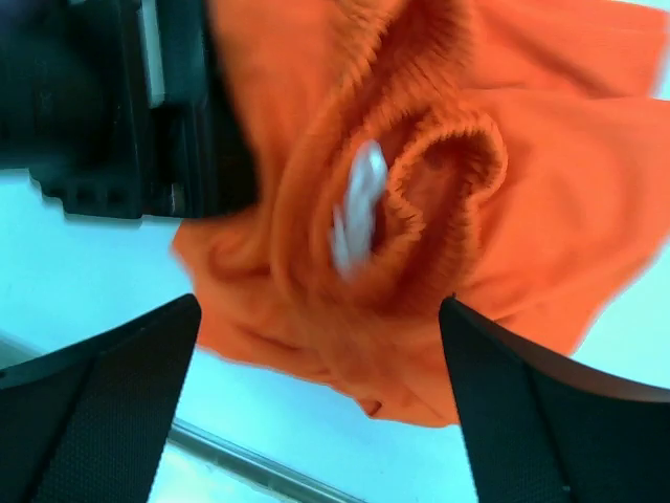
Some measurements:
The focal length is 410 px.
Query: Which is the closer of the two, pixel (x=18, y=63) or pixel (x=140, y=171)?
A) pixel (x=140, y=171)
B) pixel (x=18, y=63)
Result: B
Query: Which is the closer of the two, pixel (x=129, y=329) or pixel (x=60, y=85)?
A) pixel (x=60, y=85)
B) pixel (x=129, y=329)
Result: B
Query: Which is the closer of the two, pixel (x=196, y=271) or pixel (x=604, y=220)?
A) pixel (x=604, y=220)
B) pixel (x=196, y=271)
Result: A
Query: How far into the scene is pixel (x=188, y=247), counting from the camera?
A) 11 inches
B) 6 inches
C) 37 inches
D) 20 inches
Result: A
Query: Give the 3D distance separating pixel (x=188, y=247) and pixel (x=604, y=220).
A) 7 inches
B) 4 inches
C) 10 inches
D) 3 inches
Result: C
